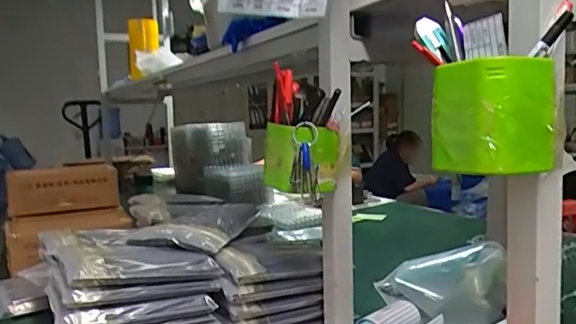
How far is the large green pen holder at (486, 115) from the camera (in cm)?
38.5
